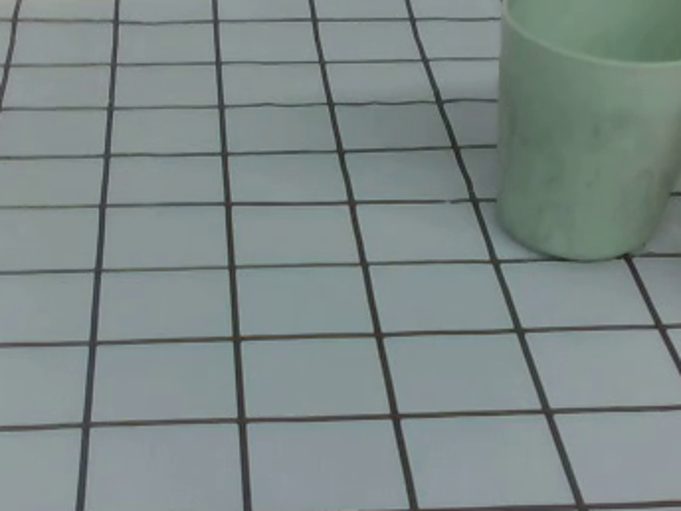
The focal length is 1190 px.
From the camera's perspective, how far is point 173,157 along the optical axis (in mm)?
442

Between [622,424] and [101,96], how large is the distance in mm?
241

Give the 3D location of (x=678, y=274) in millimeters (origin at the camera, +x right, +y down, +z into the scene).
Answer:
(111, 7, 408)

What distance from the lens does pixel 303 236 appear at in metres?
0.410

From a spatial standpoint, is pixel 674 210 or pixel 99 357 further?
pixel 674 210

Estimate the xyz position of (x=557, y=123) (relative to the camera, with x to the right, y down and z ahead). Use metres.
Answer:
(0.066, -0.040, 0.377)

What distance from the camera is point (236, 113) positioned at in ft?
1.538

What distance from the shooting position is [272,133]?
1.510 feet

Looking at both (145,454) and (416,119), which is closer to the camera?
(145,454)

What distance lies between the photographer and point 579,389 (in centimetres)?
36.0

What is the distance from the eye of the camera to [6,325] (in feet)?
1.186

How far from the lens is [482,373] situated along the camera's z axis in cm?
36.2

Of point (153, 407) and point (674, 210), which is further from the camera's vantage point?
point (674, 210)

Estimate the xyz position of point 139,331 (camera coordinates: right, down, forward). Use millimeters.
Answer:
(-62, 23, 364)

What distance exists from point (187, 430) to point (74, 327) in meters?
0.056

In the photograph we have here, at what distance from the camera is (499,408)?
0.350 m

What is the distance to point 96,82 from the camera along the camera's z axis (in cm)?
48.0

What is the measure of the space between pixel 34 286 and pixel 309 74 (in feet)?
0.554

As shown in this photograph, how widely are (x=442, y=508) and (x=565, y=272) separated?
116 millimetres

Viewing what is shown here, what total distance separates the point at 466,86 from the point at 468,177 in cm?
6.7

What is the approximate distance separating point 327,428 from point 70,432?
0.073 metres
